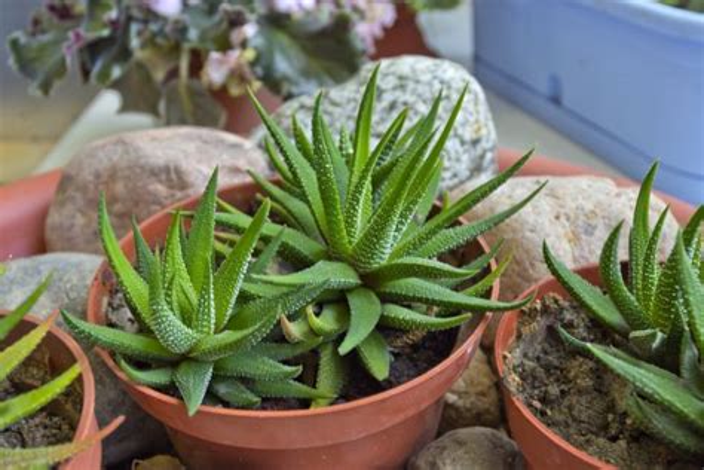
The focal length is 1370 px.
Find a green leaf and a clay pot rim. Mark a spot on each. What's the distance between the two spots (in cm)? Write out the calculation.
Green leaf: at (441, 296), depth ≈ 39.1 cm
Clay pot rim: at (276, 414), depth ≈ 37.5 cm
Offset across the image ≈ 5.6 cm
Depth offset = 39.1 - 37.5 = 1.6 cm
Straight-line distance = sqrt(offset across the image^2 + depth offset^2) = sqrt(5.6^2 + 1.6^2) = 5.8 cm
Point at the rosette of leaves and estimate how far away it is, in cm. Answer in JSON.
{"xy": [370, 235], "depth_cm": 38.6}
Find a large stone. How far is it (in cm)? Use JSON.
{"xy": [413, 97], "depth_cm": 52.3}
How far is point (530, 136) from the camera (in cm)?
65.2
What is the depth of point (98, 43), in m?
0.58
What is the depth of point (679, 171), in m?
0.56
